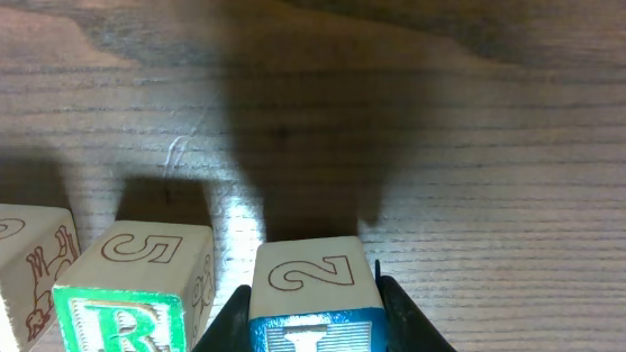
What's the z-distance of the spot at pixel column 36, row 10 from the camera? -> I'd estimate 86 mm.
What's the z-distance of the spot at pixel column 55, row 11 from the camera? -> I'd estimate 86 mm.
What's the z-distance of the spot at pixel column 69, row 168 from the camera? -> I'd estimate 101 mm.
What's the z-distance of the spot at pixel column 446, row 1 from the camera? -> I'd estimate 87 mm.
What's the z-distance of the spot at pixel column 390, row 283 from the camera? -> I'd estimate 88 mm.
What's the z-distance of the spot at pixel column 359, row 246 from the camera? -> I'd estimate 99 mm.
